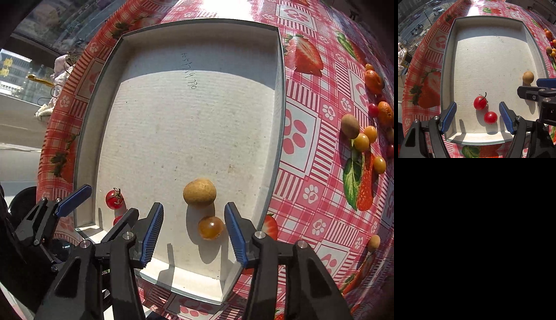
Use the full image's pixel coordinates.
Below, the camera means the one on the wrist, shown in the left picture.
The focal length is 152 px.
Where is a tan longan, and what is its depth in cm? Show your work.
Pixel: (199, 192)
Endpoints: (182, 192), (216, 192)
Size in pixels = 216 - 182 = 34 px
Physical size ≈ 2.8 cm
Depth = focal length * physical size / size in pixels = 152 * 2.8 / 34 = 12.5 cm
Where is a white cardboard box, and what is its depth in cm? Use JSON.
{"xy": [152, 61], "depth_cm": 15.7}
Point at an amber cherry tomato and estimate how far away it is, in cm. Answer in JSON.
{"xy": [210, 226], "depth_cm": 12.1}
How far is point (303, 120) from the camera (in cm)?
11.8
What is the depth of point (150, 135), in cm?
15.5
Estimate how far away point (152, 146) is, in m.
0.15
